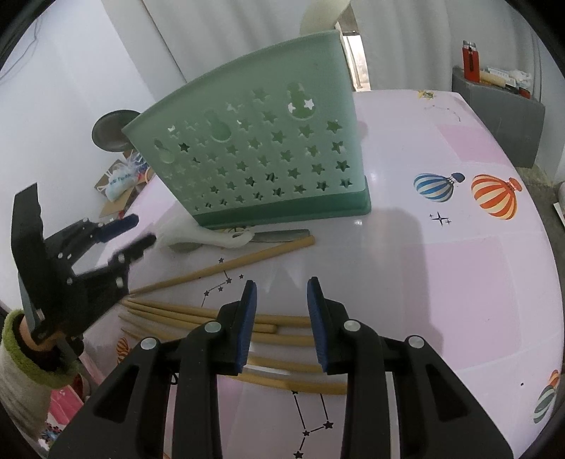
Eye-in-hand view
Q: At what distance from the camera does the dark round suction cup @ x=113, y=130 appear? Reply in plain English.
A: About 13.1 cm.
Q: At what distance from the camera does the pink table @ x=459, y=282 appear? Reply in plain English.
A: About 11.2 cm.
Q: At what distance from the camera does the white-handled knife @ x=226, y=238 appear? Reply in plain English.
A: About 20.6 cm.
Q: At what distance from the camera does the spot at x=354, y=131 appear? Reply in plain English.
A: About 12.6 cm.
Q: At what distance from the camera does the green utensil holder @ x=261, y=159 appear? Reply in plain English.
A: About 15.5 cm.
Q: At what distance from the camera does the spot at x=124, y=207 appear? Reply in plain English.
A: About 84.9 cm.
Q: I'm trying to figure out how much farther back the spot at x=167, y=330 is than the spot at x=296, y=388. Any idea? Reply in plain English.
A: 5.7 cm, approximately.
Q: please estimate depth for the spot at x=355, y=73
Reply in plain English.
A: Its depth is about 81.4 cm.
